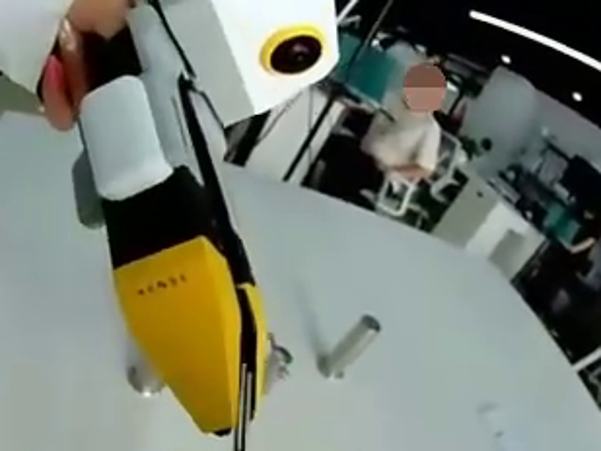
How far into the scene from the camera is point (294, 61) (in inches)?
6.14

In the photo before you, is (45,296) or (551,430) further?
(551,430)

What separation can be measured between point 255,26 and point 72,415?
0.718 feet

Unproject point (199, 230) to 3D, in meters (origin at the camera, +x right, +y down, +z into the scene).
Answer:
(-0.024, 0.001, 0.099)

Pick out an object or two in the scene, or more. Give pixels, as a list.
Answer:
- thin cotter pin (242, 434)

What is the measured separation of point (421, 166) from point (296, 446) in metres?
2.24

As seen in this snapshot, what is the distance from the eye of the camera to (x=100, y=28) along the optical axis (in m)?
0.13

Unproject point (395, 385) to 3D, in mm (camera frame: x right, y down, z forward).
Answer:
(100, 154, 383)

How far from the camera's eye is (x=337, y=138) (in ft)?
7.91

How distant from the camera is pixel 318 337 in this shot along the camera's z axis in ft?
1.25

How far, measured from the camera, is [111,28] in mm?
126

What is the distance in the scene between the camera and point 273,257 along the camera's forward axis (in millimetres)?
459

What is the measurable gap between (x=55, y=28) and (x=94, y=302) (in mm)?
203

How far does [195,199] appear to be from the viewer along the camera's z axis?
10.3 centimetres

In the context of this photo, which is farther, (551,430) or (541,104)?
(541,104)

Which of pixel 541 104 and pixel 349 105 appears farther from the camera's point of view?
pixel 541 104

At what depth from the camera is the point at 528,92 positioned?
523.1 centimetres

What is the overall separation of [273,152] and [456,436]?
76.38 inches
